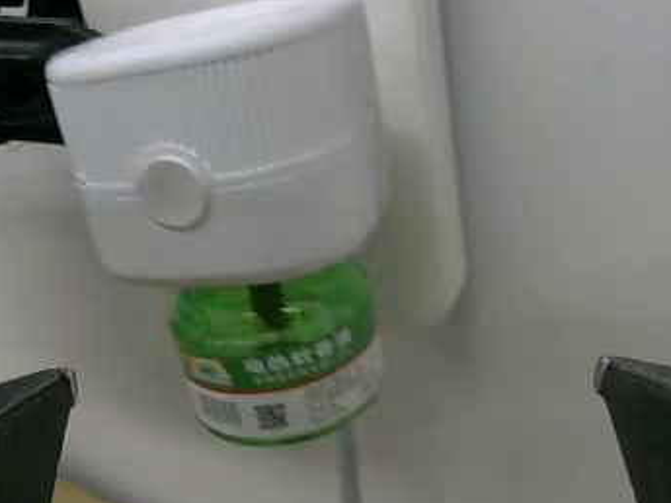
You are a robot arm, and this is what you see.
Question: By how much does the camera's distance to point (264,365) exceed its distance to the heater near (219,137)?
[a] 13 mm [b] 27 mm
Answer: b

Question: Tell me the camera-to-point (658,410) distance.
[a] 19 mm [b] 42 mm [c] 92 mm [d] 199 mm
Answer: c

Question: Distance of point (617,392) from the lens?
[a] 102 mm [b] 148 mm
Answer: a

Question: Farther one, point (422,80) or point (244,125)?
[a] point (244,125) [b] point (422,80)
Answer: b

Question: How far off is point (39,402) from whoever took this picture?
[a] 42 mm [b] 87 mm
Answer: b

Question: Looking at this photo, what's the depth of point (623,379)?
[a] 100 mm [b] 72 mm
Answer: a

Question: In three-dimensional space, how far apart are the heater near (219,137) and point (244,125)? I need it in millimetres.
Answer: 4 mm

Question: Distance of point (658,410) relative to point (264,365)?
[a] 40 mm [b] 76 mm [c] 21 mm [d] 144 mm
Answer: b

